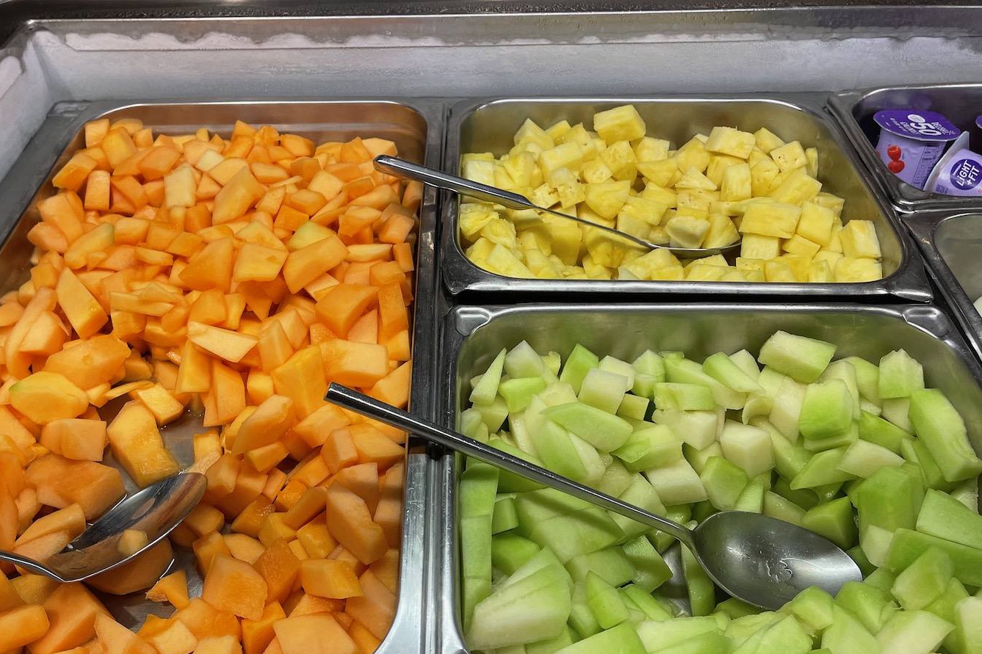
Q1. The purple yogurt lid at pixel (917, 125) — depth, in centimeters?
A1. about 70.6 cm

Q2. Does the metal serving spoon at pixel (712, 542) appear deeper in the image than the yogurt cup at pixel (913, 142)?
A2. no

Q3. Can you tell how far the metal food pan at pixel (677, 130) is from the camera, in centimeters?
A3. about 75.3 cm

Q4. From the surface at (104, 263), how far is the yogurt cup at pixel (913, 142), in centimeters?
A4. about 60.2 cm

